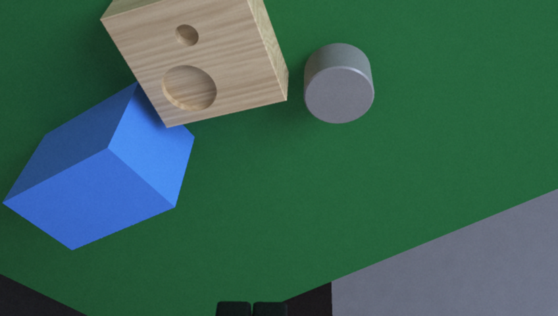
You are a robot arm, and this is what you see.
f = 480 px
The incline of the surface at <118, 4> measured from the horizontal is 90°.
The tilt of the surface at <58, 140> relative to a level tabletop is 90°.
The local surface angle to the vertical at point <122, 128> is 0°.
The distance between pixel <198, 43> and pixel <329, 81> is 61 millimeters.
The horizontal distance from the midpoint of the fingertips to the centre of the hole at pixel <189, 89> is 42 millimeters.
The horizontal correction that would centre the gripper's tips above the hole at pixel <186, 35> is 43 millimeters.
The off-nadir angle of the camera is 43°.
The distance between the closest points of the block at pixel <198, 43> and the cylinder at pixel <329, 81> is 8 millimeters.
